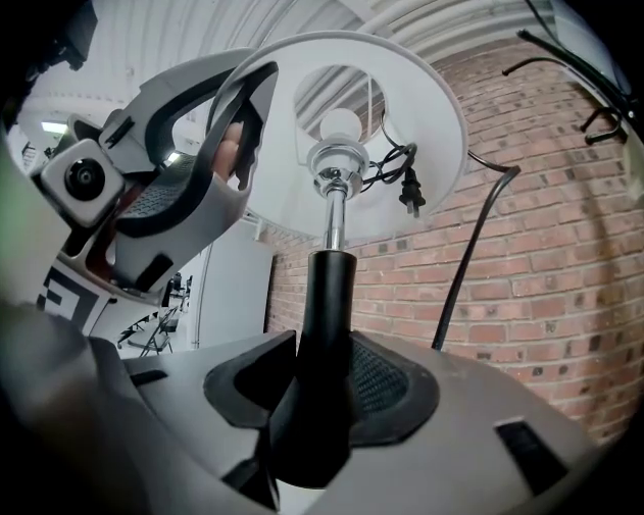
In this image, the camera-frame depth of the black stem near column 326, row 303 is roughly 10 cm.
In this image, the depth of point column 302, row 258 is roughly 104 cm.
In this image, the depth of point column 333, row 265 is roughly 10 cm.
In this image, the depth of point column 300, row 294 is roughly 97 cm.
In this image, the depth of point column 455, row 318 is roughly 35 cm.
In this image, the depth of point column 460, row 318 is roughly 34 cm.
